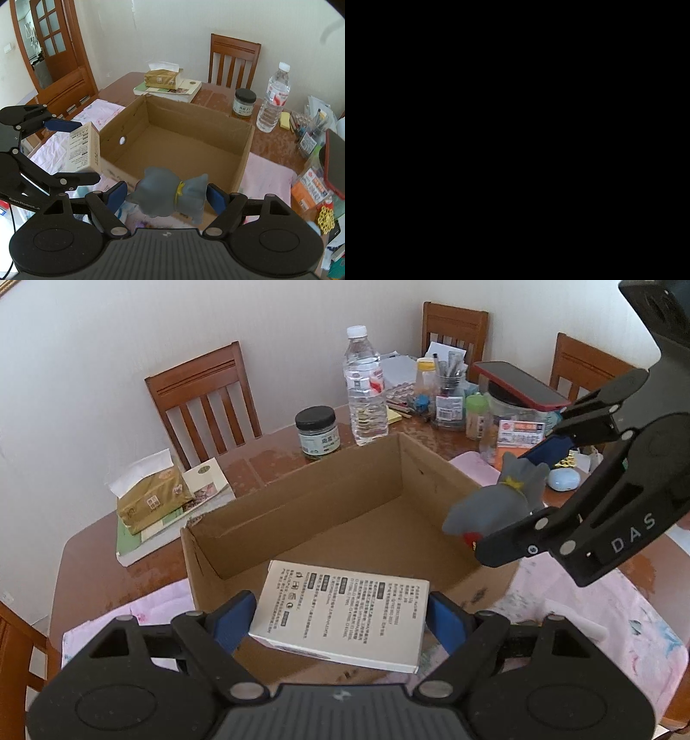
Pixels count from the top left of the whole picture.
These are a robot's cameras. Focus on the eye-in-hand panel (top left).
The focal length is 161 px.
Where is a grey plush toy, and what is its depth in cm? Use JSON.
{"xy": [170, 194], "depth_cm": 12.6}
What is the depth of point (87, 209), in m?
0.081
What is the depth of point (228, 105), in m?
0.532
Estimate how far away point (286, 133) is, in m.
0.426
